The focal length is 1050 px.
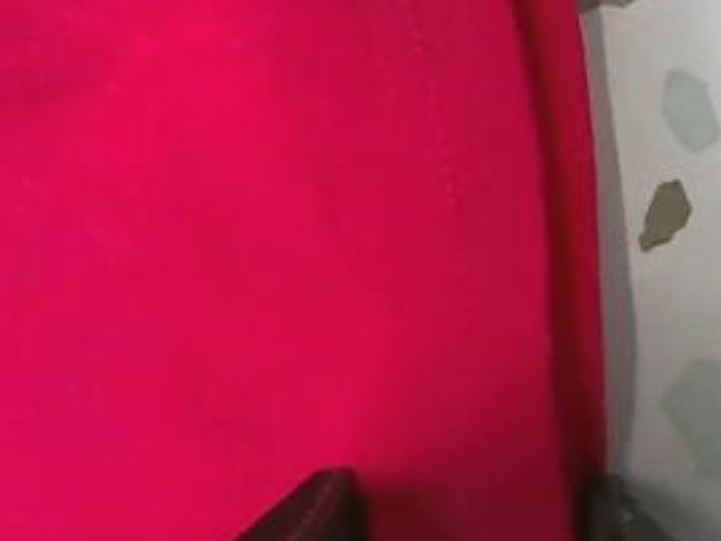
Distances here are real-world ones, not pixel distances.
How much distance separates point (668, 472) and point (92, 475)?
0.296 ft

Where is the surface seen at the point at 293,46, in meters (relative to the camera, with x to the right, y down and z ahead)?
(-0.009, -0.031, 0.151)

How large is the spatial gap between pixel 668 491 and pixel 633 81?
58mm

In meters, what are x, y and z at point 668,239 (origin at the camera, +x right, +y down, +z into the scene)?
(0.043, -0.004, 0.142)

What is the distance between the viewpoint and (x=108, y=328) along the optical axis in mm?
168

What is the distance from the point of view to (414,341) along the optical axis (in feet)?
0.488

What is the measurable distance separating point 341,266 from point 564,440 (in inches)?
1.58

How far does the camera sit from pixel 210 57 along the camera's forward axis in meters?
0.157

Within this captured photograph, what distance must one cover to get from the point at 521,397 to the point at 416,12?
0.055 m

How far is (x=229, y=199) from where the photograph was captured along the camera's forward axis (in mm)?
158

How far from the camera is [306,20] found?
0.492ft

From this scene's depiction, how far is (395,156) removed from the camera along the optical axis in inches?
5.81

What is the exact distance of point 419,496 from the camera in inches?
5.93

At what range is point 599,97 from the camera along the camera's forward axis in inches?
5.68

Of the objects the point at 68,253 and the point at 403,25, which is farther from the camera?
the point at 68,253

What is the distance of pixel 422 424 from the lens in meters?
0.149

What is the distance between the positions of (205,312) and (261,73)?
0.036 metres

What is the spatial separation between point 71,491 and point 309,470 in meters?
0.042

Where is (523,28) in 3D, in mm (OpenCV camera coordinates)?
(22, -33, 142)
